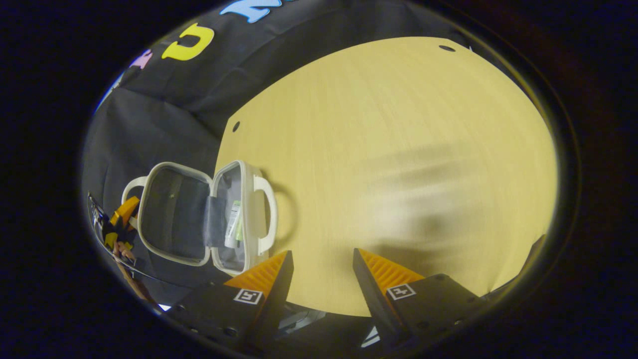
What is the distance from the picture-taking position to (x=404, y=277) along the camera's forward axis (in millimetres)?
81

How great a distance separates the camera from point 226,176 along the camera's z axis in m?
0.427

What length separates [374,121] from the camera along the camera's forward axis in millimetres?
249

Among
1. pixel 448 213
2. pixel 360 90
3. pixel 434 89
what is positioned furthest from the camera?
pixel 360 90

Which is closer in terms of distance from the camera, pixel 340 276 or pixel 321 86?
pixel 340 276

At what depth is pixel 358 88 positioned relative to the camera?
0.286 m

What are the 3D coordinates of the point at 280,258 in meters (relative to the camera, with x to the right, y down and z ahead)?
(-0.035, 0.077, 0.130)

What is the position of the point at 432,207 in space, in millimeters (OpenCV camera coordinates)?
(150, 35, 172)

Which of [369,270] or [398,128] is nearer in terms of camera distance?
[369,270]

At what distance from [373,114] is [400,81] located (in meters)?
0.124

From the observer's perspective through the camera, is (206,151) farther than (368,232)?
Yes

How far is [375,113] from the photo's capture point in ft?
0.822

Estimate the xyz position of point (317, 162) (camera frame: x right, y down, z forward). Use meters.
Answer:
(-0.004, -0.044, 0.294)

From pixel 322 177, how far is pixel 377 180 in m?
0.097

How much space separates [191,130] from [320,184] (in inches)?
42.27

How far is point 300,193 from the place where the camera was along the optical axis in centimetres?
30.0

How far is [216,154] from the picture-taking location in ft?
3.428

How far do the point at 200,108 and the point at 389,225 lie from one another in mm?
1166

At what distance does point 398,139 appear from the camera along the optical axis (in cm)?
21.8

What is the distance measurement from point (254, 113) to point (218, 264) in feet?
1.983

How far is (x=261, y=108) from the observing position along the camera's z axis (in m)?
0.511

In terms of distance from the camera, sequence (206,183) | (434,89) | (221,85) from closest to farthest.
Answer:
(434,89), (206,183), (221,85)

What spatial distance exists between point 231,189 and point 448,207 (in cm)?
52.8
